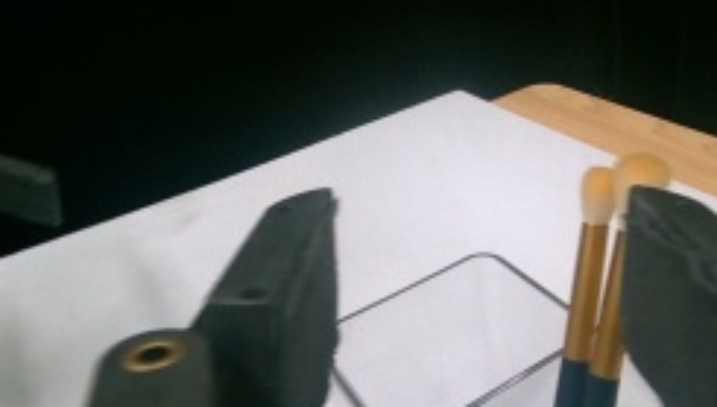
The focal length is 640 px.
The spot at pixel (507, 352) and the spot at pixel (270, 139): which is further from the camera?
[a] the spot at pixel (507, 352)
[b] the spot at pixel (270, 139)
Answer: [b]
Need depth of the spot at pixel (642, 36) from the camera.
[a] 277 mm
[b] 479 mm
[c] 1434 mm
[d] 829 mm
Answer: [c]
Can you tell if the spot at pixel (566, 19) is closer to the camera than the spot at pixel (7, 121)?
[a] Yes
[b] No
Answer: [b]
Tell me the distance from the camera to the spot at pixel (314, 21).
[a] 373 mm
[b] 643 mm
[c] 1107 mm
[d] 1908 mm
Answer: [c]
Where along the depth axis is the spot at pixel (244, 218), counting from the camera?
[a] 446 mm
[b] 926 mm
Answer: [a]
